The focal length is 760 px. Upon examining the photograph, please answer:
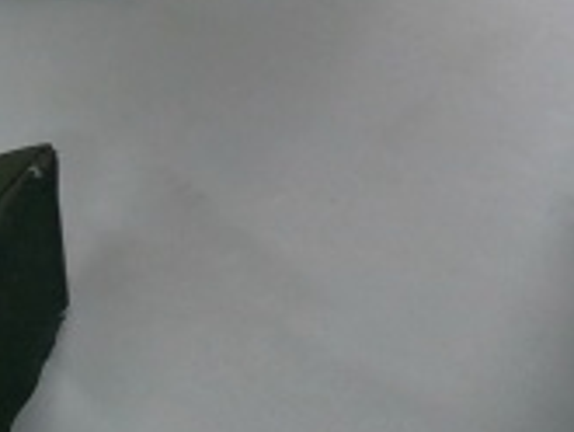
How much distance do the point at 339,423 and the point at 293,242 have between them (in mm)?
25

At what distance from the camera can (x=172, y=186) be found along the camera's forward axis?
111mm

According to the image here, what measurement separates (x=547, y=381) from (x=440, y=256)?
0.069ft

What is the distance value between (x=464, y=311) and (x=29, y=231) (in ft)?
0.19

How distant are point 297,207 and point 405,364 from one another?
26 millimetres

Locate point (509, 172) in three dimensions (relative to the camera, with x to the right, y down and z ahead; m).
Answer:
(0.033, -0.006, 0.111)

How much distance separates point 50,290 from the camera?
88 mm

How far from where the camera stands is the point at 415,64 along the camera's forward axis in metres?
0.12

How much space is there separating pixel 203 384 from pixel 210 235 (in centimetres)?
2.1

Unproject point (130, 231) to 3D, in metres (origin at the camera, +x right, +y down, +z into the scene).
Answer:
(-0.022, 0.002, 0.109)

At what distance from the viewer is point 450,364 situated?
10.2cm

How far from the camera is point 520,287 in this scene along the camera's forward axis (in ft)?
0.34

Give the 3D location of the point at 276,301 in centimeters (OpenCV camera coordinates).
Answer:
(-0.1, 1.1, 10.5)

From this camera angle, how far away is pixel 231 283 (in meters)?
0.11

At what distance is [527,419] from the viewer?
0.325ft

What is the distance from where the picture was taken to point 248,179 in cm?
11.1

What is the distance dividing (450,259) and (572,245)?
0.02 meters

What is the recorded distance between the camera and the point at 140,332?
4.09 inches
